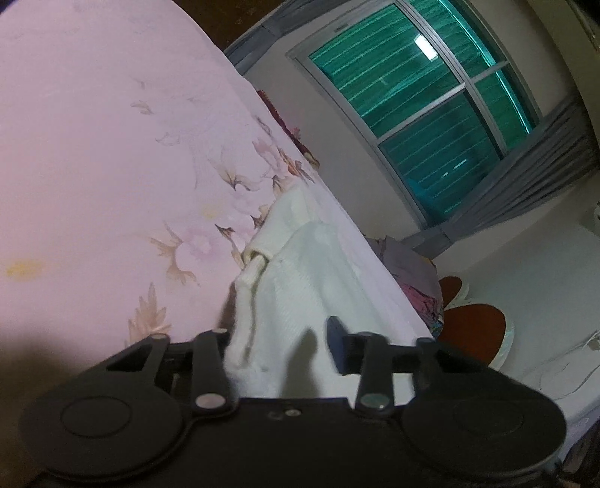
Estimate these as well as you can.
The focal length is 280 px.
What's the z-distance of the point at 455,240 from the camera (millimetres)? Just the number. 1750
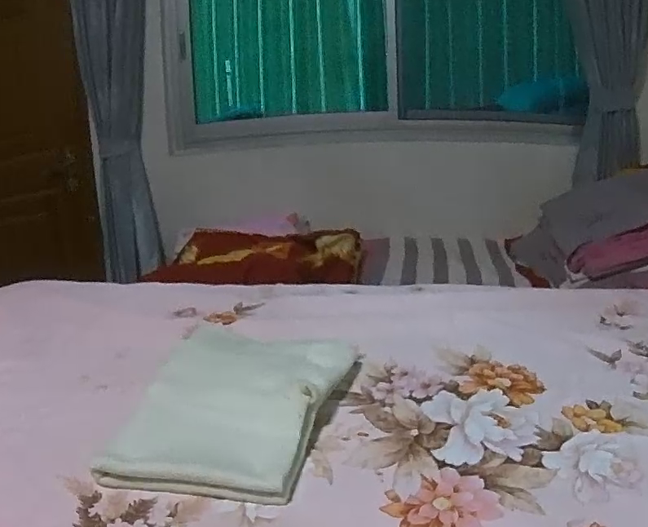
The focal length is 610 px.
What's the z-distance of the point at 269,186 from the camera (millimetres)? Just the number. 2336
